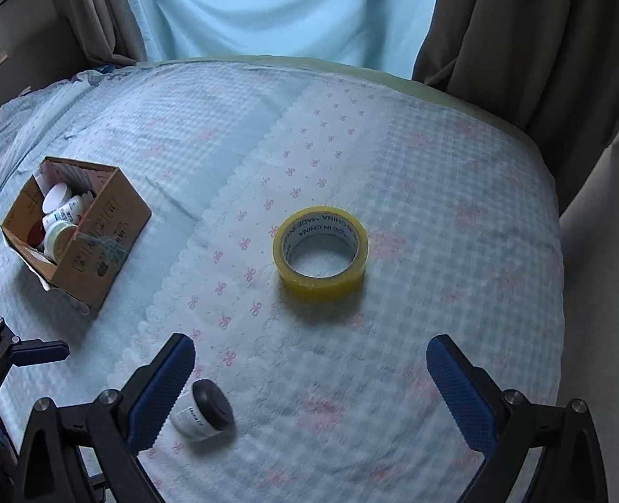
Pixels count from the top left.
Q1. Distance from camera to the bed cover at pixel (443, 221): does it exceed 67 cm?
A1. no

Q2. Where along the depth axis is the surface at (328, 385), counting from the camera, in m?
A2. around 0.235 m

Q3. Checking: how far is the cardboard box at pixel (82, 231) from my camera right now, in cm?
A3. around 23.5 cm

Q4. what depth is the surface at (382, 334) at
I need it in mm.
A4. around 253 mm

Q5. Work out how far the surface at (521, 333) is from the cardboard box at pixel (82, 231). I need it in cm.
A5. around 51.8 cm

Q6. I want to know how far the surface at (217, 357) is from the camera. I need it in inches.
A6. around 10.0 in

